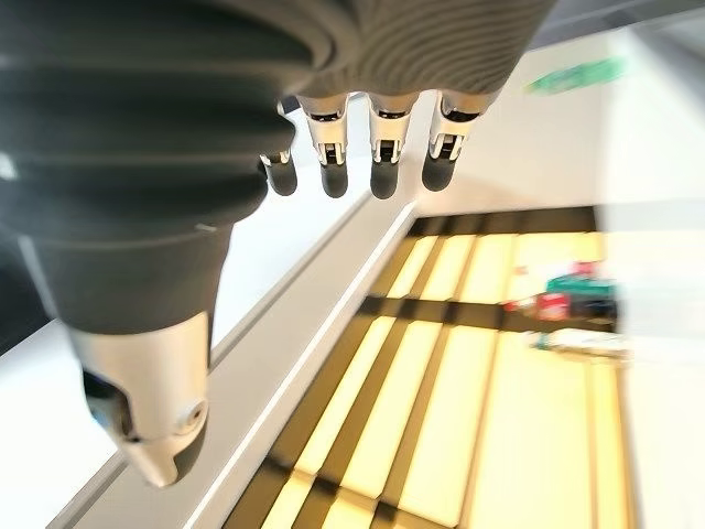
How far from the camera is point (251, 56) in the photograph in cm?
5.4

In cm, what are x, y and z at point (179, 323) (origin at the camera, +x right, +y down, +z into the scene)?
(-3.1, 0.9, 6.9)

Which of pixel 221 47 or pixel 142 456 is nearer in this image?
pixel 221 47

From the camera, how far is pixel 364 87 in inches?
3.41

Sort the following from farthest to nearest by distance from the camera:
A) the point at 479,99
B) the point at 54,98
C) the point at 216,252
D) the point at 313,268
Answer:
the point at 313,268, the point at 479,99, the point at 216,252, the point at 54,98

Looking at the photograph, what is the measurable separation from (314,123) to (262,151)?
0.261 feet

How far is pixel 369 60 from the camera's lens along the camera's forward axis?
0.076 metres

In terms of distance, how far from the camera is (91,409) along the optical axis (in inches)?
2.88

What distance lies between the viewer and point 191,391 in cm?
7.7

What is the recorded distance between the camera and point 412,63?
0.078m

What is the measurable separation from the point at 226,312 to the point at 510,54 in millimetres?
758

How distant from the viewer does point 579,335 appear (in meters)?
0.727

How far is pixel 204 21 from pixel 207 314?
51 mm

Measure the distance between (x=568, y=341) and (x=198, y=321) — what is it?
841mm

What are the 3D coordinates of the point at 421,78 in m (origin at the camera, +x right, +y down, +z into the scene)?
(0.020, -0.047, 0.082)

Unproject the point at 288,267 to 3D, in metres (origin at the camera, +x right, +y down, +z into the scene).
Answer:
(-0.117, -0.031, 0.848)

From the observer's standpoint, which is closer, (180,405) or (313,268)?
(180,405)

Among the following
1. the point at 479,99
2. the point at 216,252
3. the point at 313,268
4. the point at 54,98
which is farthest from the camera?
the point at 313,268

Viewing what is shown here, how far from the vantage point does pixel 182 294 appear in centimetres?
6.6

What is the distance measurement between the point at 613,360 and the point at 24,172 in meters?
0.902

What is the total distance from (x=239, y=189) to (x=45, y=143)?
27mm

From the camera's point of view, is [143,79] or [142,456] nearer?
[143,79]

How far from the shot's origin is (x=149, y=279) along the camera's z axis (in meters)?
0.061
